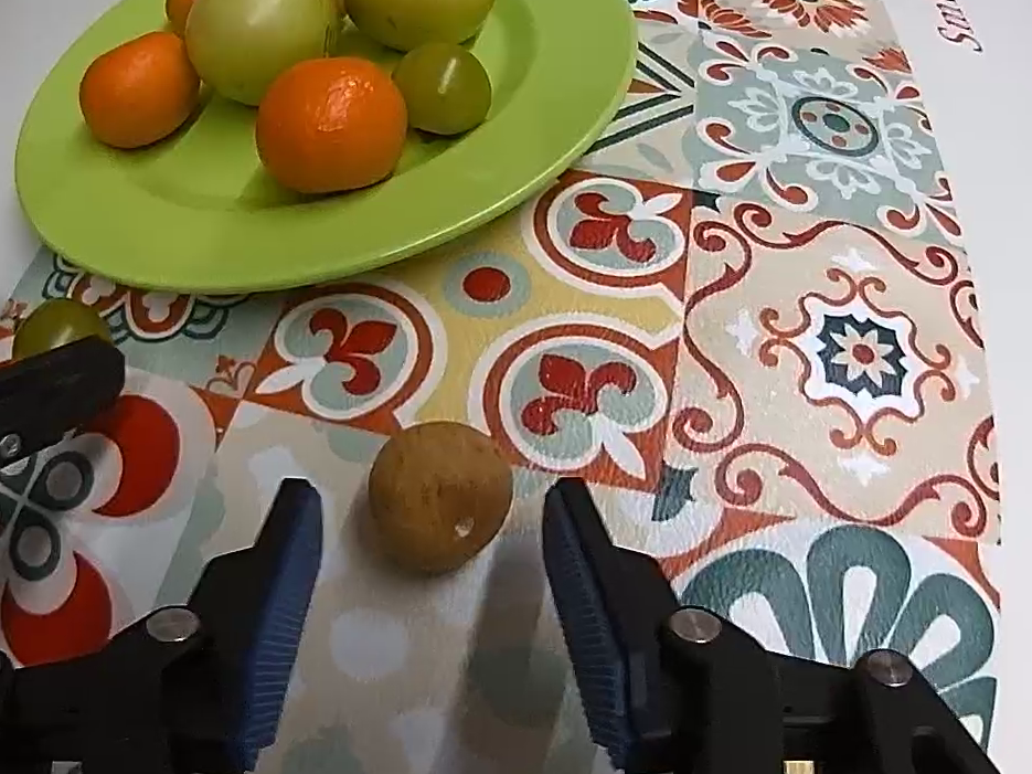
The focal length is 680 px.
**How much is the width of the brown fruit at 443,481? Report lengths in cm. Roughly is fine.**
Close to 3 cm.

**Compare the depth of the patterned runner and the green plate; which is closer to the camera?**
The patterned runner.

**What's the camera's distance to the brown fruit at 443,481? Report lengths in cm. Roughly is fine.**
Close to 12 cm.

